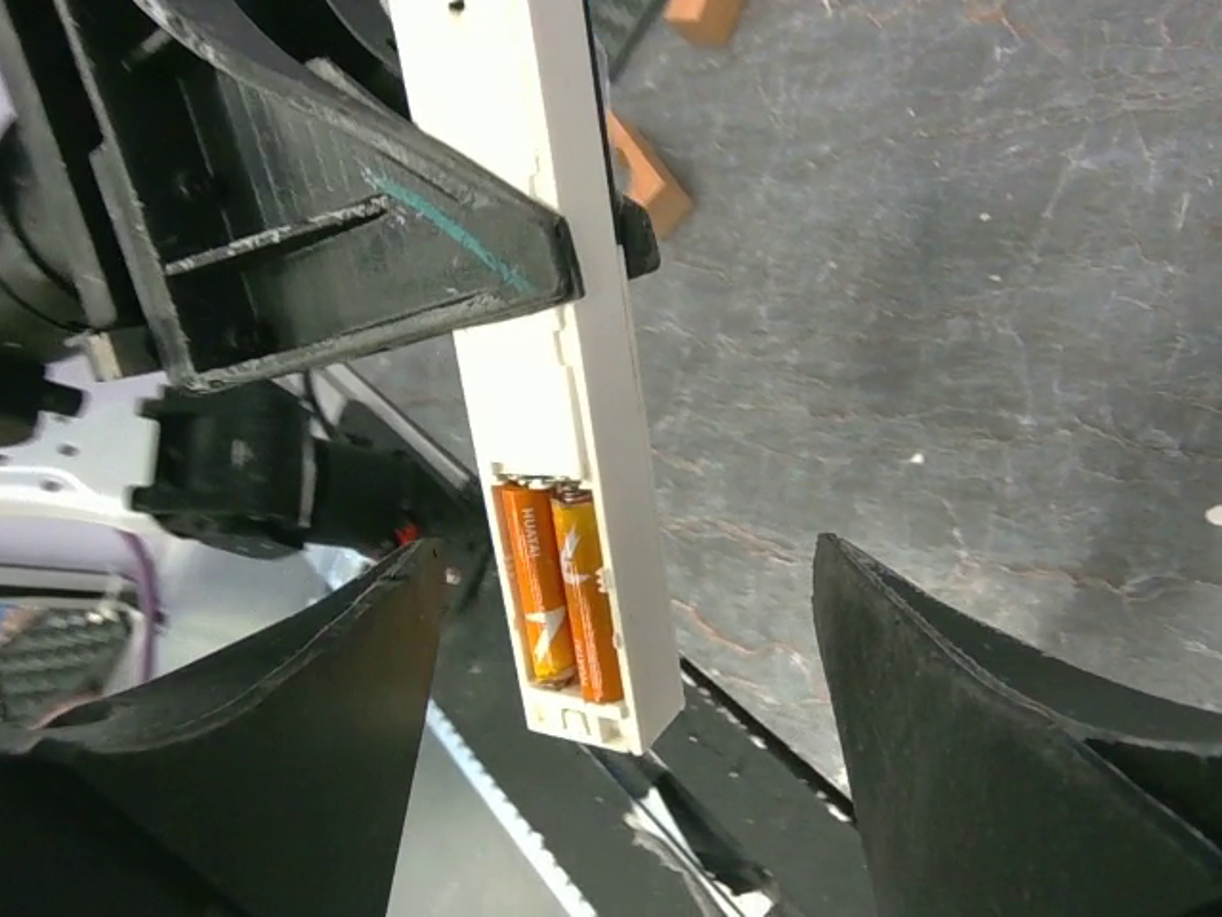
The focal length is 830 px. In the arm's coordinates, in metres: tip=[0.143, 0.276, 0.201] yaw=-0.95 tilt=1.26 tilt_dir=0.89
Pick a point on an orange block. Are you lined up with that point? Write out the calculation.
Orange block: at (652, 182)
Going straight down, the gripper lands at: (630, 556)
Offset right in the picture ≈ -0.120 m (measured in the arm's xy plane; from this camera angle, the point appears right of the landing spot)
Offset up in the picture ≈ 0.215 m
Picture right, in the arm's axes = (cos(yaw), sin(yaw)) = (cos(-0.95), sin(-0.95)) = (0.582, -0.813)
Picture up, in the arm's axes = (-sin(yaw), cos(yaw)) = (0.813, 0.582)
Move = offset right × picture right + offset up × picture up = -0.120 × (0.582, -0.813) + 0.215 × (0.813, 0.582) = (0.105, 0.223) m
Goal = tip + move = (0.143, 0.276) + (0.105, 0.223) = (0.248, 0.499) m
Length of the move = √(0.105² + 0.223²) = 0.246 m
Lined up (within 0.02 m)? 0.246 ≥ 0.02, so no
